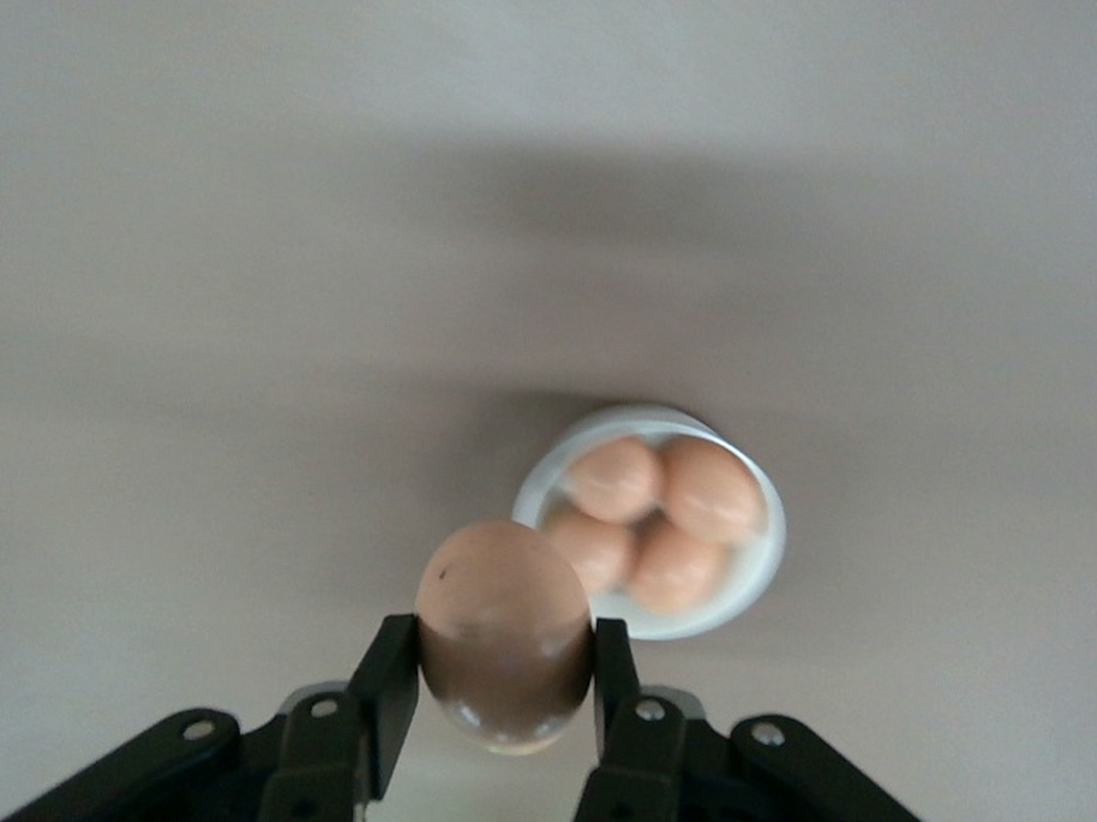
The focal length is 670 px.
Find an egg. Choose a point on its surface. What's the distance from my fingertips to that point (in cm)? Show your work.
Where the fingertips would meet: pixel (509, 654), depth: about 16.4 cm
Egg: pixel (504, 634), depth: about 14.6 cm
Ahead = object depth - fingertip depth = 14.6 - 16.4 = -1.8 cm
Right of the fingertips: about 0.0 cm
Down from the fingertips: about -1.1 cm
Straight-line distance = sqrt(ahead^2 + right^2 + down^2) = sqrt((-1.8)^2 + 0.0^2 + (-1.1)^2) = 2.1 cm
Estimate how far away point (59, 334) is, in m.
0.325
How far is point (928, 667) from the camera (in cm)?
39.4
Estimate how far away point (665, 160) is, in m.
0.280
